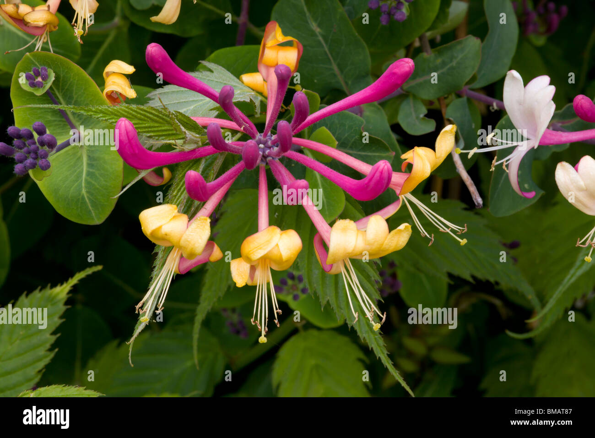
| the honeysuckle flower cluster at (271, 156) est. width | 9 centimetres |
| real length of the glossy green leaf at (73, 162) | 5 centimetres |
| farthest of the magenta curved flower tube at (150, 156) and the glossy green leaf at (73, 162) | The glossy green leaf |
